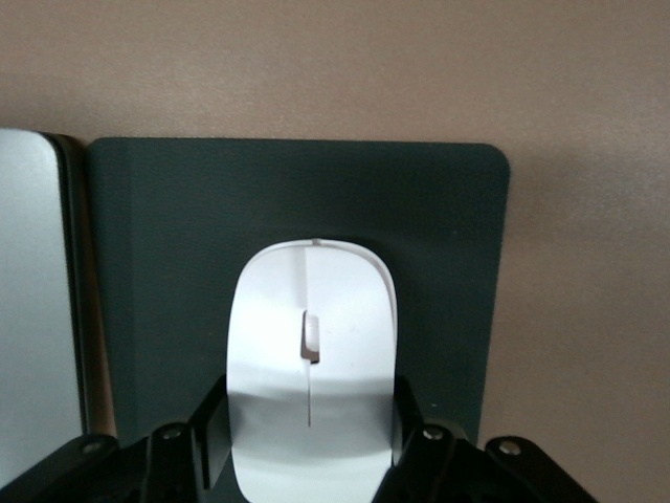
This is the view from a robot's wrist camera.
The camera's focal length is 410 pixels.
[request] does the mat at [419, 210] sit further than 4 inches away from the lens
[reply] yes
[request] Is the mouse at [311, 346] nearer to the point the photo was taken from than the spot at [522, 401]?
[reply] yes
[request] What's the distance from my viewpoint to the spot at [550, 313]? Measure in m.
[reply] around 0.159 metres
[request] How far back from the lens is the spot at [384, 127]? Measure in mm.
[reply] around 146 millimetres
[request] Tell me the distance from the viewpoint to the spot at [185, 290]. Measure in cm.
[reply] around 16.4 centimetres
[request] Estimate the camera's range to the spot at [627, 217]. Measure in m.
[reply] around 0.149 metres
